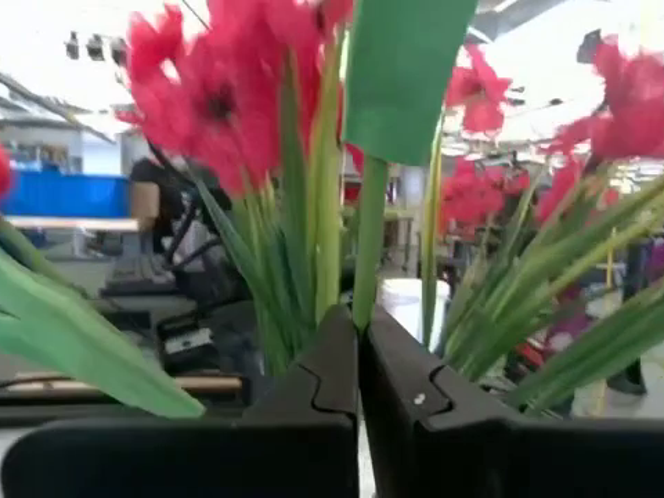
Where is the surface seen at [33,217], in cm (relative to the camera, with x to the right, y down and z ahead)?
(-129.0, -13.5, 186.6)

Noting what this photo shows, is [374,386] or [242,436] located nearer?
[242,436]

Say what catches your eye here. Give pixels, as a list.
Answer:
- tulip stem (371, 235)

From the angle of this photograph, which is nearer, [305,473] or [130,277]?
[305,473]

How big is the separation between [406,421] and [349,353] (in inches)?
0.66

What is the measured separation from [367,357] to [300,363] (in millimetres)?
17

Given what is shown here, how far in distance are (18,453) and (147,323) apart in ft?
2.915

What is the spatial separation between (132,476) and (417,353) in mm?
54

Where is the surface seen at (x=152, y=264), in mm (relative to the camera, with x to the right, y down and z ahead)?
(-448, 40, 1096)

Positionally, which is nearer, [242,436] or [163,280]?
[242,436]

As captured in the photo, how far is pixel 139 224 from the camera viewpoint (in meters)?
2.049

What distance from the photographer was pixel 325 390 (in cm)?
6.5

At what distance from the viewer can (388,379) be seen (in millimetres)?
73

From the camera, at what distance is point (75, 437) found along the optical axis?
0.034 m

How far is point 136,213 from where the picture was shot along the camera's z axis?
2.094 meters

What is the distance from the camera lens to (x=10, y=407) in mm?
524

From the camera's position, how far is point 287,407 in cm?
6.0

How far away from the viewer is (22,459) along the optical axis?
0.034m
